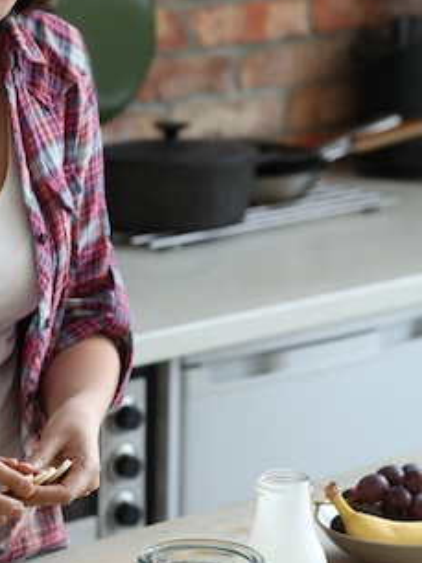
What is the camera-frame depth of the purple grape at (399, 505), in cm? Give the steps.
Edges: (397, 485), (397, 520)
Physical size across the line of sight ≈ 3.4 cm
Size in the image = 520 - 485 = 35 px
Focal length ≈ 2450 px
Distance = focal length * physical size / size in the image = 2450 * 3.4 / 35 = 238.0 cm
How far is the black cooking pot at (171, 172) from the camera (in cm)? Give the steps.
Edges: (104, 179), (252, 179)
Physical size across the line of sight ≈ 22.6 cm
Size in the image = 252 - 104 = 148 px
Distance = focal length * physical size / size in the image = 2450 * 22.6 / 148 = 374.1 cm
